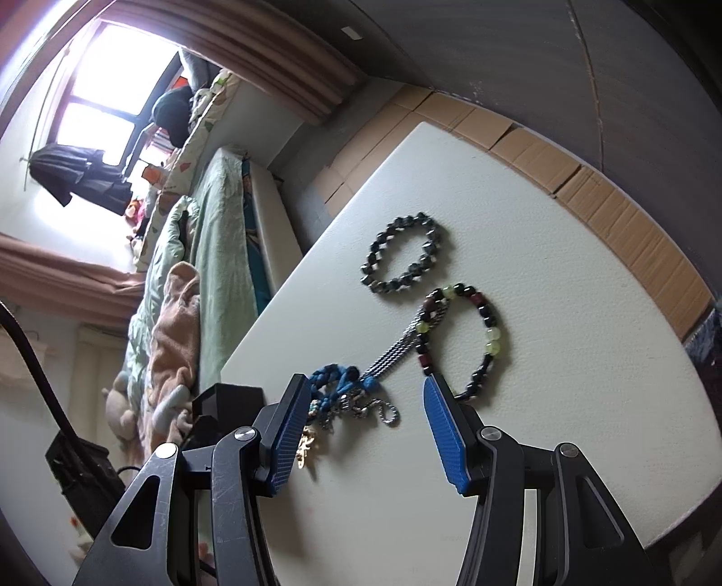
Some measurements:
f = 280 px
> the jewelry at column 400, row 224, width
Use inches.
2.8
